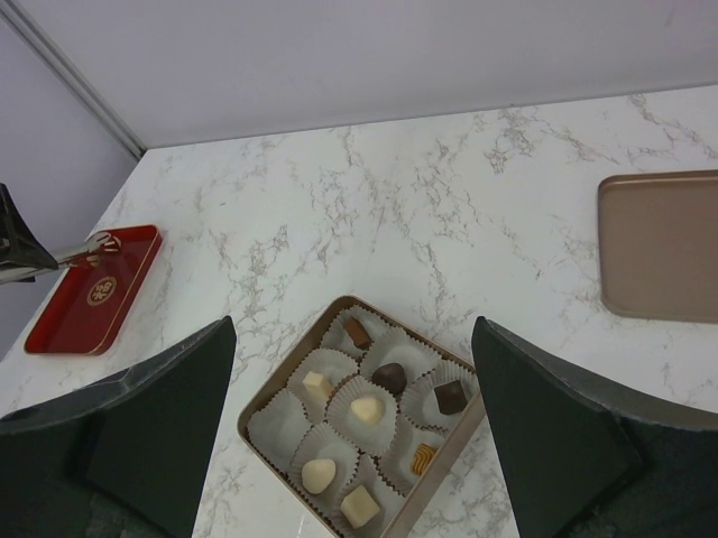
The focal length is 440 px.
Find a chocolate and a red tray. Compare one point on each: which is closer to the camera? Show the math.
Chocolate: pixel (389, 376), depth ≈ 44.5 cm
Red tray: pixel (83, 316), depth ≈ 68.7 cm
Compare the depths: 44.5 < 68.7
Answer: chocolate
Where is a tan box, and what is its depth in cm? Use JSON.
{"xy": [417, 499], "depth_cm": 36.0}
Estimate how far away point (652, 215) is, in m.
0.478
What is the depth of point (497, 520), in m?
0.366
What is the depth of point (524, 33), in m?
0.583
